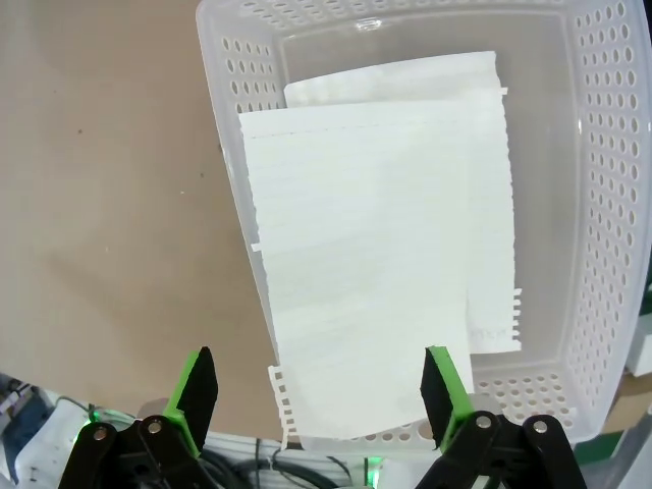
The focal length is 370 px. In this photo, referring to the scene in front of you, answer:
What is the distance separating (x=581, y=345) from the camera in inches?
8.62

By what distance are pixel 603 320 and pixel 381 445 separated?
0.558 ft

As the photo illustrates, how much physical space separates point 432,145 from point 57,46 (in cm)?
33.9

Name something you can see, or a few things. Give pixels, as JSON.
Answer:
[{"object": "mesh basket", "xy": [601, 265]}]

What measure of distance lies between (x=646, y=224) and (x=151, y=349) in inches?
16.38

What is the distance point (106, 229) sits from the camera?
0.977 feet

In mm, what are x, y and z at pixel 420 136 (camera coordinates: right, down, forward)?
(53, -66, 197)

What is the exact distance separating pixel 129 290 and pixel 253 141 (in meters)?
0.23

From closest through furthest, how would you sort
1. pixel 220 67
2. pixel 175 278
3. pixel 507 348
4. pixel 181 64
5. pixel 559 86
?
pixel 220 67, pixel 559 86, pixel 181 64, pixel 507 348, pixel 175 278

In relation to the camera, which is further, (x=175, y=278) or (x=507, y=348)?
(x=175, y=278)

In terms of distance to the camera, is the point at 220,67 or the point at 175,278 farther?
the point at 175,278

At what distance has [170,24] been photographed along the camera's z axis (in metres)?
0.22

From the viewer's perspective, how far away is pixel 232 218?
265 mm

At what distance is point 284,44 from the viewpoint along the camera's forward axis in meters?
0.21

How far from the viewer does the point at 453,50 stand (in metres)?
0.19

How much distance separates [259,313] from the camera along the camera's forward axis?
0.29 m

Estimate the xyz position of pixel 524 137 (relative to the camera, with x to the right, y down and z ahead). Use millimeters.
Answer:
(121, -72, 198)

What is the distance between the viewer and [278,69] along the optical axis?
21.1 centimetres
